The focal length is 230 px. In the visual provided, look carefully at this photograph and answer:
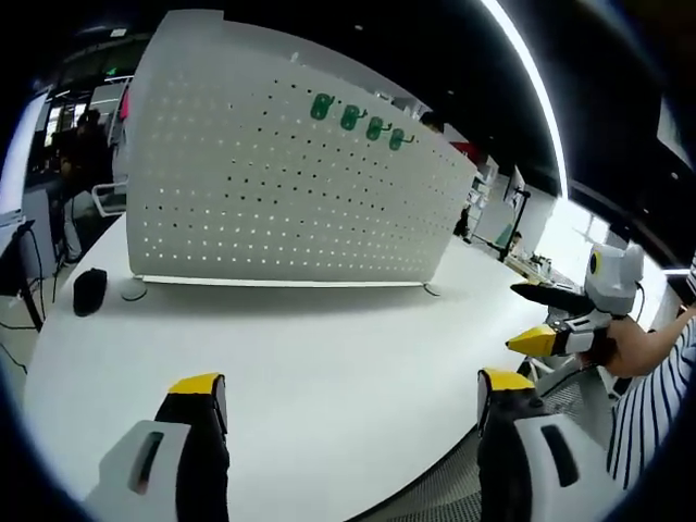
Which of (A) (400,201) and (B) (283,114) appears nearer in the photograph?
(B) (283,114)

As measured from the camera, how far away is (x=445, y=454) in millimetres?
188

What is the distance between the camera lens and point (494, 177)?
3.90 m

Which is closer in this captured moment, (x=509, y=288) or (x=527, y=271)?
(x=509, y=288)

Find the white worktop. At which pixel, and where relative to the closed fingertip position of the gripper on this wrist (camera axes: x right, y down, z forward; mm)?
(315, 370), offset (-41, 79, 145)

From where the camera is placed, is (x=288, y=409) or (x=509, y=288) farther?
(x=509, y=288)

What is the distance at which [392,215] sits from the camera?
0.46 m

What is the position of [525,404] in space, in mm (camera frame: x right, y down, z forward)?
(73, 56, 61)

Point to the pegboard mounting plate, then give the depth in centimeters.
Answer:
(283, 185), 32.4 centimeters

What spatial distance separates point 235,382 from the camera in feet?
0.69

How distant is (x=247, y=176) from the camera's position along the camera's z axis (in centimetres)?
29.0

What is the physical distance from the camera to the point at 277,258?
38.3 centimetres

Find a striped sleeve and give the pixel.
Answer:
(653, 402)

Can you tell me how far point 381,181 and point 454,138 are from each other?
4297mm

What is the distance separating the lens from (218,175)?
0.27 meters

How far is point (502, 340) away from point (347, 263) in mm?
441

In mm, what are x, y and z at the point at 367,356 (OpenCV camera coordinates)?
(25, 130, 321)

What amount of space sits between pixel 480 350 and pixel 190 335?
1.702 ft

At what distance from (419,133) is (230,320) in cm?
46.5

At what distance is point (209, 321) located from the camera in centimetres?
27.2
